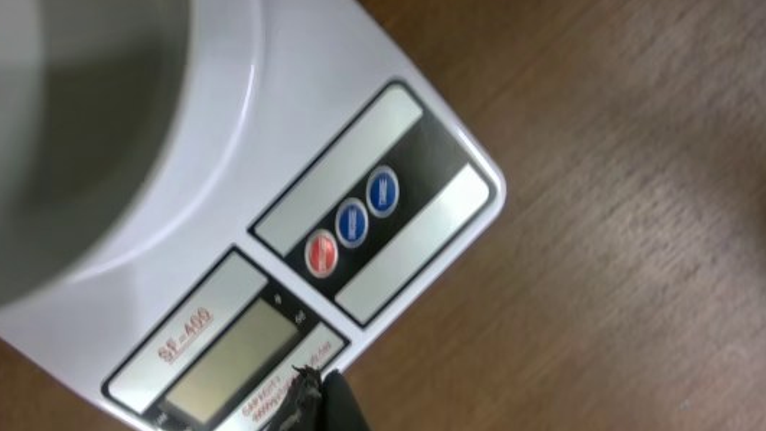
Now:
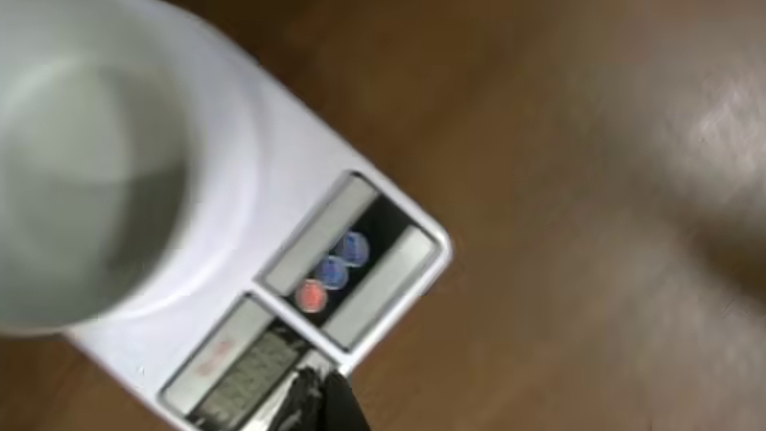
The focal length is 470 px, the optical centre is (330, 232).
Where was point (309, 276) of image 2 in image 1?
[318, 226]
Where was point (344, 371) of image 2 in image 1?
[353, 355]
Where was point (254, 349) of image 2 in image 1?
[239, 324]
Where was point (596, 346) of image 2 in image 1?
[644, 316]
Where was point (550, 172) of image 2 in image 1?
[628, 102]
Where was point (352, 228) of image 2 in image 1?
[382, 161]
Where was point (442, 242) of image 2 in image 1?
[496, 186]
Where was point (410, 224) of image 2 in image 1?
[460, 158]
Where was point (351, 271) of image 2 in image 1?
[373, 222]
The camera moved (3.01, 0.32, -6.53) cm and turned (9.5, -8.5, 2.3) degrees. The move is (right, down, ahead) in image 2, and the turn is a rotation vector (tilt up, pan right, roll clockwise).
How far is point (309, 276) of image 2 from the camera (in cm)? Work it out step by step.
Match in image 1: (318, 226)
Lens distortion: small
Corrected for the turn = (318, 226) rotated by (-9.5, 8.5, -2.3) degrees = (390, 304)
Shift in x = 390 - 309 = 81 px
Pixels from centre = 390 - 330 = 60 px
Depth = (focal length × move right - pixels from centre × move ahead) / shift = (470 × 3.01 - 60 × (-6.53)) / 81 = (1414.7 - (-391.8)) / 81 = 1806.5 / 81 = 22.3 cm
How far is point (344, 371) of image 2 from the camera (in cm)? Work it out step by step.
Match in image 1: (353, 355)
Lens distortion: small
Corrected for the turn = (353, 355) rotated by (-9.5, 8.5, -2.3) degrees = (435, 444)
Shift in x = 435 - 344 = 91 px
Pixels from centre = 435 - 330 = 105 px
Depth = (focal length × move right - pixels from centre × move ahead) / shift = (470 × 3.01 - 105 × (-6.53)) / 91 = (1414.7 - (-685.65)) / 91 = 2100.35 / 91 = 23.1 cm
